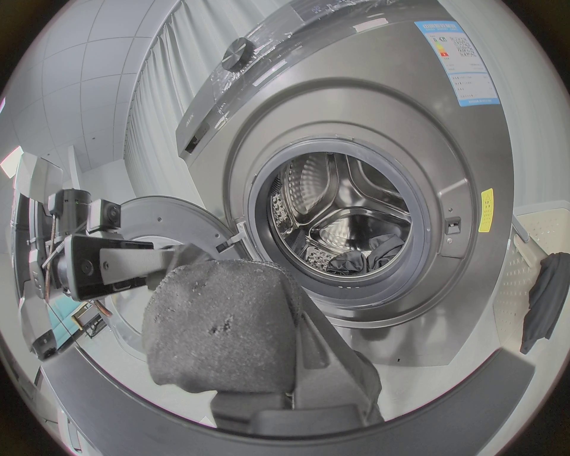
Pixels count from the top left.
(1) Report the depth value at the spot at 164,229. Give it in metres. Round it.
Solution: ~0.27 metres
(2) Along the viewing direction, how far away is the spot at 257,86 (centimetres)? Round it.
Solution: ~17 centimetres
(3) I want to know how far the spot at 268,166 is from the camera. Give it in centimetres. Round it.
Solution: ~24 centimetres
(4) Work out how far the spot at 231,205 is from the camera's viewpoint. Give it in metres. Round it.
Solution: ~0.34 metres
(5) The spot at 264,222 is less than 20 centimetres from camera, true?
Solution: No
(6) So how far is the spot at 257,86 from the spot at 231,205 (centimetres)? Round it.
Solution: ~24 centimetres
